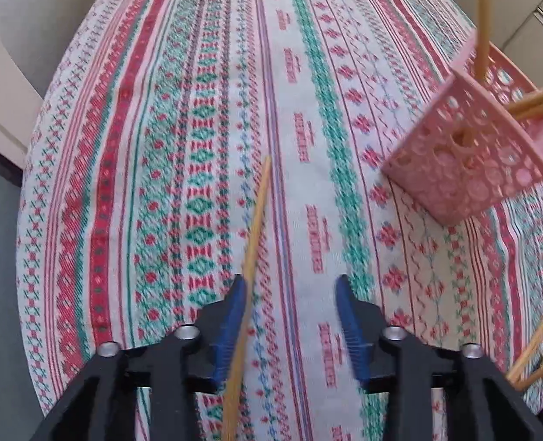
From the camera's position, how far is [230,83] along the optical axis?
0.546ft

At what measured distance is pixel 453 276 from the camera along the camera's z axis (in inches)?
5.54

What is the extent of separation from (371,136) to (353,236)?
0.071m

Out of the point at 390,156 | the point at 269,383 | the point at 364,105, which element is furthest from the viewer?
the point at 364,105

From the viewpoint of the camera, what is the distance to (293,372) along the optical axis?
12.2 cm

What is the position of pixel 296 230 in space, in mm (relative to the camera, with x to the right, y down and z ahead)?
(13, 5, 143)

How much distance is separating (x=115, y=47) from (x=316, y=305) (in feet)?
0.854

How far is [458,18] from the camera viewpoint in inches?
9.89

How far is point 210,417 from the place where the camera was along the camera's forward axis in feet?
0.366

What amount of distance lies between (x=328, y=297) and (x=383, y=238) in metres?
0.047

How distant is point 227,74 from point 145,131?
6.9cm

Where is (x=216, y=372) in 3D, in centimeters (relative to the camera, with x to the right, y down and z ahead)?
(-1.7, 4.4, 6.8)

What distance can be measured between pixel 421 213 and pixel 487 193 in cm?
5.1

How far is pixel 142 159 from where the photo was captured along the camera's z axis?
0.147 meters

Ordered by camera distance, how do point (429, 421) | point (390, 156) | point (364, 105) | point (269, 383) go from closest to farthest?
point (429, 421) → point (269, 383) → point (390, 156) → point (364, 105)

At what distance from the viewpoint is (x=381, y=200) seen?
0.151 m

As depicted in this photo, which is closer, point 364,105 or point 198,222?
point 198,222

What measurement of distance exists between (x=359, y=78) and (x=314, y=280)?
0.512 ft

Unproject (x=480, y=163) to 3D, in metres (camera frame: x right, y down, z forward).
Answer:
(0.095, -0.026, 0.093)

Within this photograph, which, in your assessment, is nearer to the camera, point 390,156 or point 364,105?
point 390,156

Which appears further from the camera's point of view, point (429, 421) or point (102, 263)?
point (102, 263)

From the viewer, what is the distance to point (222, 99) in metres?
0.162

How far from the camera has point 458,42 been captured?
0.226 meters
